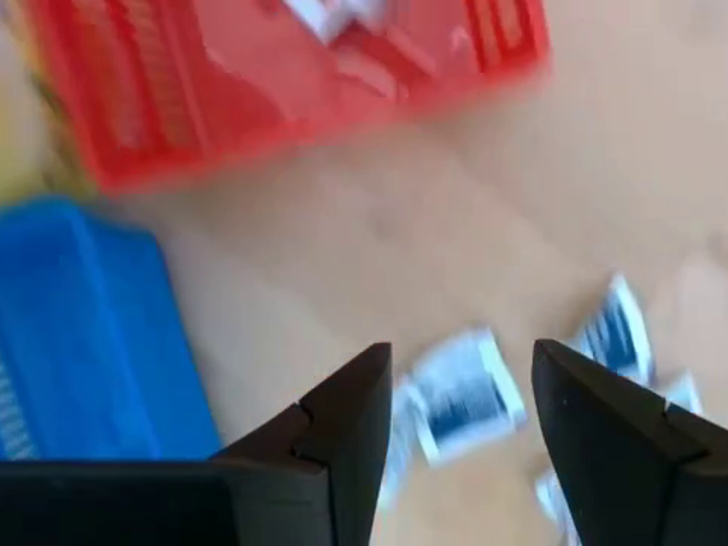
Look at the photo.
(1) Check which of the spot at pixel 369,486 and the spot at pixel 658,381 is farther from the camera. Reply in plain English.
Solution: The spot at pixel 658,381 sits farther back.
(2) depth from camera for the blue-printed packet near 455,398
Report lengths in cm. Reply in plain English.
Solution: The blue-printed packet near 455,398 sits about 21.6 cm away.
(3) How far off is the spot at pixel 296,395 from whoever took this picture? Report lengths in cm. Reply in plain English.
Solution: Roughly 23.3 cm from the viewpoint.
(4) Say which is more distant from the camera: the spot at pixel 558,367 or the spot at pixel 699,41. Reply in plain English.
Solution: The spot at pixel 699,41 is the farther one.
